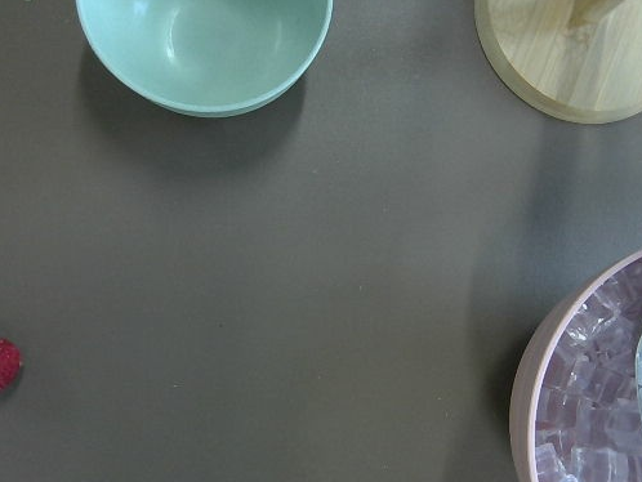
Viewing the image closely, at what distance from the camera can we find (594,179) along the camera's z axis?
0.388 m

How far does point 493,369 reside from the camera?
14.45 inches

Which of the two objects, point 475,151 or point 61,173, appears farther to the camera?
point 475,151

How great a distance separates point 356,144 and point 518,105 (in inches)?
4.37

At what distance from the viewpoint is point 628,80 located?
0.386 metres

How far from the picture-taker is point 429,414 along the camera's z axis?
36.0 cm

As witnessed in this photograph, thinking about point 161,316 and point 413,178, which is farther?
point 413,178

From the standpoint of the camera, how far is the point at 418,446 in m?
0.357

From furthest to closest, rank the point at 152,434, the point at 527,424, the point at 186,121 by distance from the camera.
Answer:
the point at 186,121 → the point at 152,434 → the point at 527,424

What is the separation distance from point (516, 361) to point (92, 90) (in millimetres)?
310

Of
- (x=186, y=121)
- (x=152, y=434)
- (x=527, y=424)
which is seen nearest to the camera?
(x=527, y=424)

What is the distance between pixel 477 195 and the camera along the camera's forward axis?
38.0 centimetres

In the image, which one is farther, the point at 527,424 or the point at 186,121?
the point at 186,121

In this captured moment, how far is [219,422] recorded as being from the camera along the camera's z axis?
0.350 metres

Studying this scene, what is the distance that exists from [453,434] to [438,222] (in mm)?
132

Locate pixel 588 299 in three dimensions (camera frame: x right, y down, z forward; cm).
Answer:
(13.7, 3.0, 30.2)

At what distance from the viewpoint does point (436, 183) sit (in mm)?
379

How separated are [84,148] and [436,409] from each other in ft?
0.871

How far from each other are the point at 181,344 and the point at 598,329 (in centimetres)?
23.2

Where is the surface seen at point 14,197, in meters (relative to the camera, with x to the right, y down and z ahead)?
(-0.181, -0.025, 0.356)

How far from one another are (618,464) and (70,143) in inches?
14.16

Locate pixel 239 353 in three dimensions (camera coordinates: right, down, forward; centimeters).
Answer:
(-4.9, 6.8, 35.6)

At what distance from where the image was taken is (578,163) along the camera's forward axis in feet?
1.275
